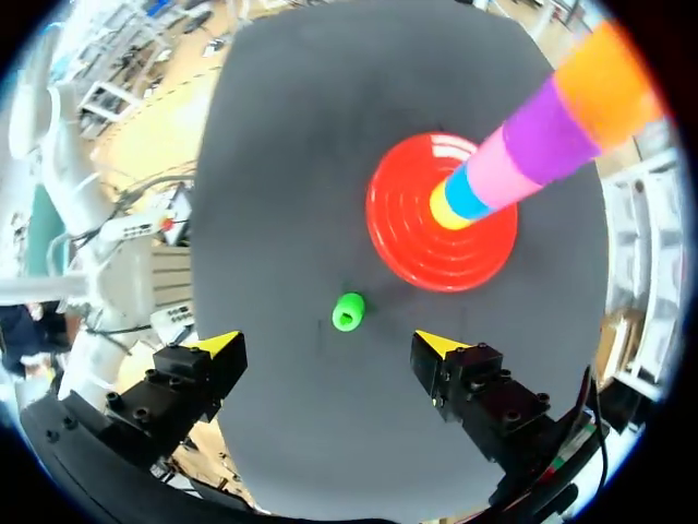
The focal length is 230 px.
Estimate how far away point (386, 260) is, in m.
0.22
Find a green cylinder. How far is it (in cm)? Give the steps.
Location: (347, 313)
Edges: (335, 307), (362, 316)
Span in the image = sqrt((362 - 335)^2 + (316 - 307)^2) = 28 px
Actual span ≈ 2.4 cm
Depth = focal length * actual span / span in the image = 230 * 2.4 / 28 = 19.7 cm
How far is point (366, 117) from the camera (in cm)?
23.8
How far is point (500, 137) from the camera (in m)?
0.08
